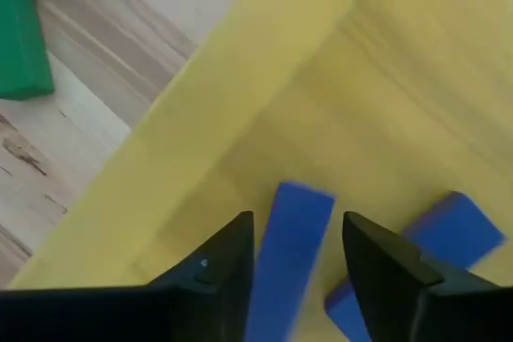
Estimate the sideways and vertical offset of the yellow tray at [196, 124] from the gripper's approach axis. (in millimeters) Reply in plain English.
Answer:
The in-plane displacement from the gripper axis to the yellow tray at [196, 124] amounts to 52 mm to the left and 23 mm up.
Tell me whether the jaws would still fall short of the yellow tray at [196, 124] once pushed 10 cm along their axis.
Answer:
No
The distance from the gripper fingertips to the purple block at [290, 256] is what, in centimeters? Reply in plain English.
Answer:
Distance from the claw tips to the purple block at [290, 256] is estimated at 1.6 cm.
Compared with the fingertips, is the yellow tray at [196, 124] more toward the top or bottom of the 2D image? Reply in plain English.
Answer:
The yellow tray at [196, 124] is nearer the top of the 2D image than the fingertips.
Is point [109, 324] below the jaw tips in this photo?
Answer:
Yes.
